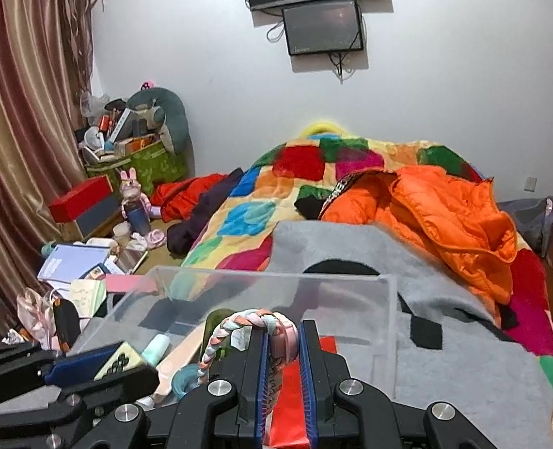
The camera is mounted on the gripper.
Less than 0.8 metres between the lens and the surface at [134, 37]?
No
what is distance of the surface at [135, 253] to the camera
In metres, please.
1.004 metres
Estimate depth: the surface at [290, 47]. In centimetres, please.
139.8 centimetres
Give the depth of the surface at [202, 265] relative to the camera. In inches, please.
24.3 inches
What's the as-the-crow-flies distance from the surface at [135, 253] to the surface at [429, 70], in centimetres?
163.4 centimetres
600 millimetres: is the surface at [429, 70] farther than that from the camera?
Yes
